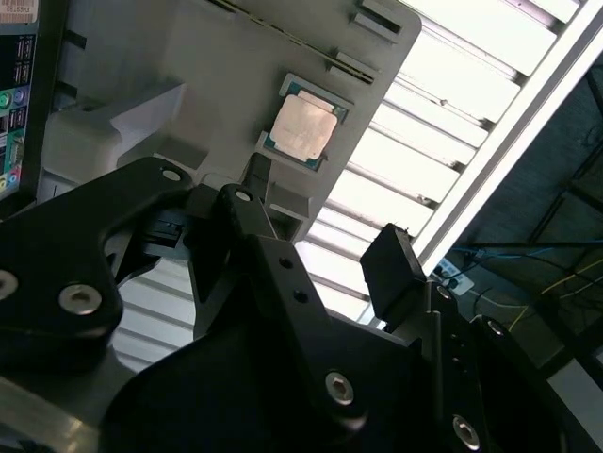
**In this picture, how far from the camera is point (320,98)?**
around 0.278 meters

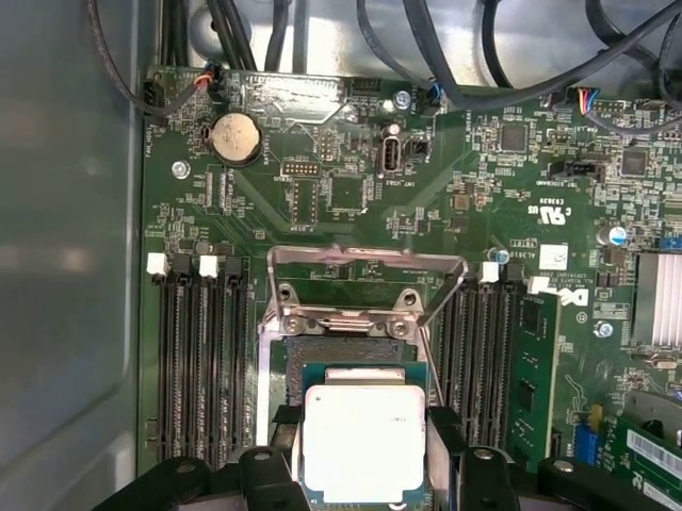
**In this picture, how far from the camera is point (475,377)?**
around 0.193 meters

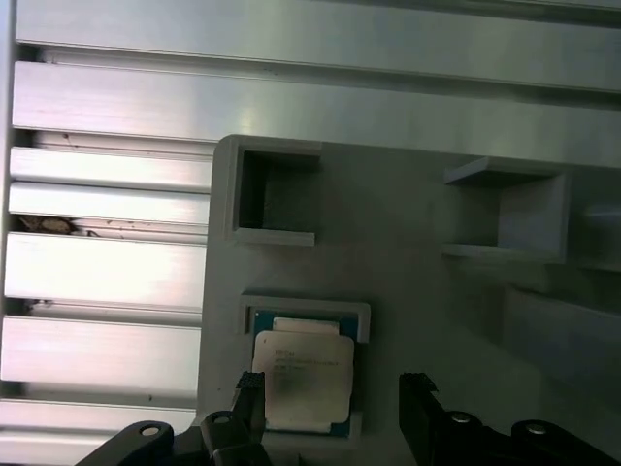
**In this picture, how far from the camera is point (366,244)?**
around 0.177 meters

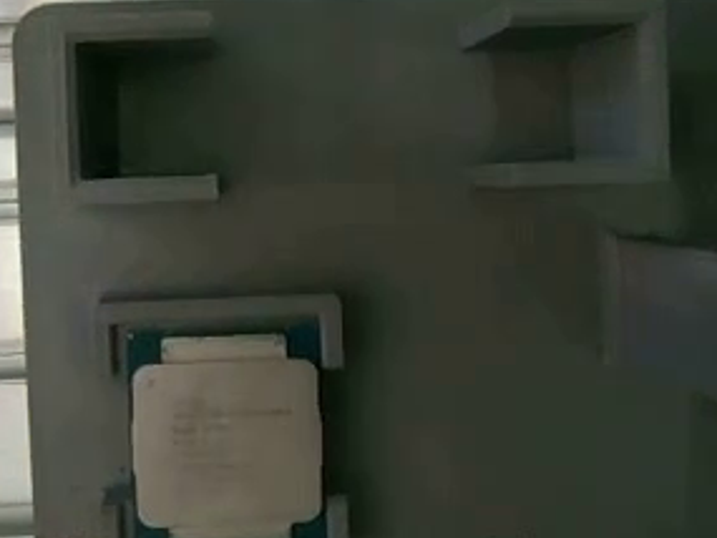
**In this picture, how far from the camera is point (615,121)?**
around 0.224 meters

